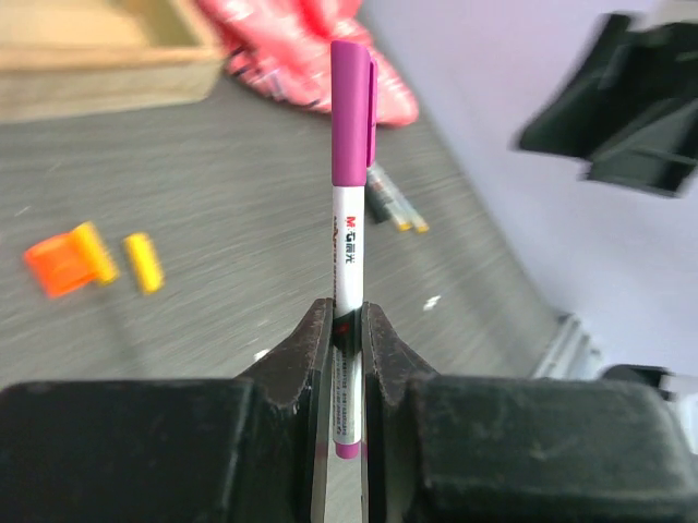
Q1. Could you estimate how far pixel (422, 349) is from the camera?
A: 239 mm
B: 450 mm
C: 848 mm
A1. B

Q2. What is the distance between the camera and pixel (621, 102)?
A: 301 mm
B: 79 mm
C: 154 mm
A2. A

Q3. dist pixel (158, 314) to pixel (621, 102)?
A: 119 mm
B: 69 mm
C: 359 mm
D: 207 mm
A3. C

Q4. Give the depth of pixel (651, 166) relative to the camera.
A: 169 mm
B: 268 mm
A4. B

